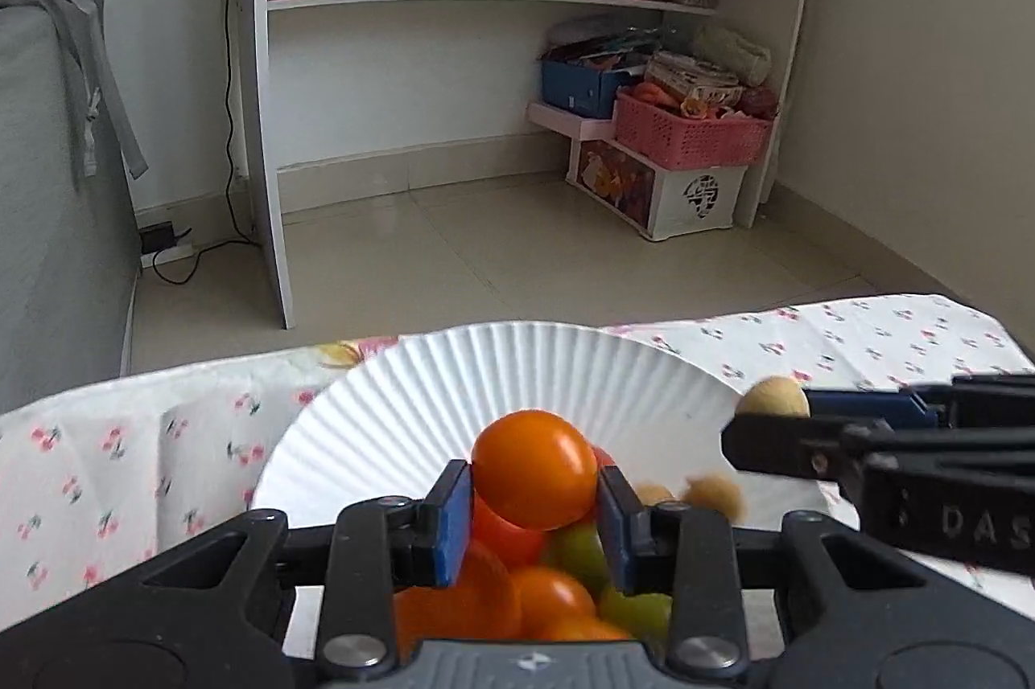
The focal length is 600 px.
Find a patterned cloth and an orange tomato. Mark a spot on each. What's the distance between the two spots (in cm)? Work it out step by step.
Patterned cloth: at (30, 506), depth ≈ 19.8 cm
Orange tomato: at (531, 462), depth ≈ 14.2 cm
Offset in the image plane ≈ 23.9 cm
Depth offset = 19.8 − 14.2 = 5.6 cm
Distance = √(offset in the image plane² + depth offset²) = √(23.9² + 5.6²) = 24.5 cm
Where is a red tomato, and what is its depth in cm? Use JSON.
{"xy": [517, 546], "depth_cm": 19.0}
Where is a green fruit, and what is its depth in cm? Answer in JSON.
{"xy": [575, 553], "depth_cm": 19.9}
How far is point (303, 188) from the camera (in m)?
1.12
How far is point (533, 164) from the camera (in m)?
1.36
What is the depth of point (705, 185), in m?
1.15
